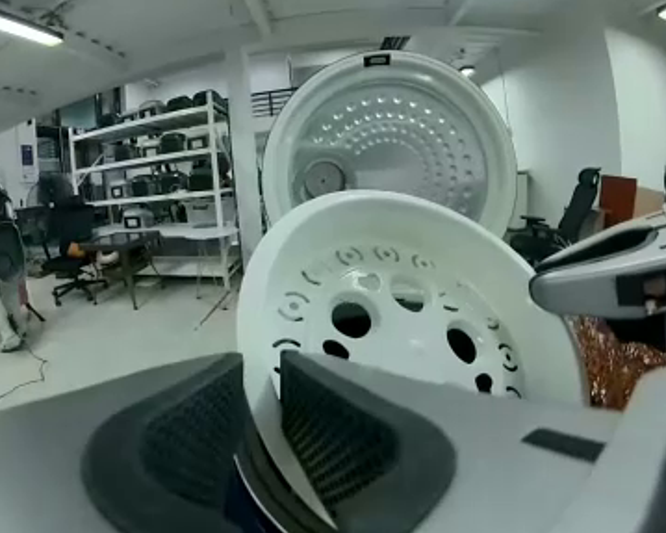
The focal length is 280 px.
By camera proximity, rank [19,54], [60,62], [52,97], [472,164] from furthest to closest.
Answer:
[52,97], [60,62], [19,54], [472,164]

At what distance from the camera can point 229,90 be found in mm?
2506

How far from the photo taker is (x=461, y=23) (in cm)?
240.7

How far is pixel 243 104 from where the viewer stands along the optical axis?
2.587 meters

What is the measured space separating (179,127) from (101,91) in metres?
1.536

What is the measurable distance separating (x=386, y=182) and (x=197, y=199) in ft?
8.860

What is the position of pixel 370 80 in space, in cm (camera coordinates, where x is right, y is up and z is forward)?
(4.8, 19.1, 26.1)

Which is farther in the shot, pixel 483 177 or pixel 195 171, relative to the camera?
pixel 195 171

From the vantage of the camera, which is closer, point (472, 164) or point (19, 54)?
point (472, 164)

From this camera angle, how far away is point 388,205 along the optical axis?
178 mm

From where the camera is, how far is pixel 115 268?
2384 mm

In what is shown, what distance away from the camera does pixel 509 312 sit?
19.3cm

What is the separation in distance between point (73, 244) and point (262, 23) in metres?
3.044

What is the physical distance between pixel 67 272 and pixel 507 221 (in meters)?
3.502

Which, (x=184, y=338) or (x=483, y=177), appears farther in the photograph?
(x=184, y=338)

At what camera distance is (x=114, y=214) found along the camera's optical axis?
2.851 metres

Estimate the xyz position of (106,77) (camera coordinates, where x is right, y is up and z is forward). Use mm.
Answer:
(-2798, 2398, 2275)

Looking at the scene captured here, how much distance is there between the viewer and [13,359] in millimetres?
1174

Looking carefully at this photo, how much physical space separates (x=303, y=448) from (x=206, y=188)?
2.770 meters

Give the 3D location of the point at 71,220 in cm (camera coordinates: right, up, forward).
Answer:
(-275.2, 40.2, 212.5)

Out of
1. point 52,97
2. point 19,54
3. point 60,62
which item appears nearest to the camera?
point 19,54

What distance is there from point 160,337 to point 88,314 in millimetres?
927

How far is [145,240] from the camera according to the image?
2.341 meters
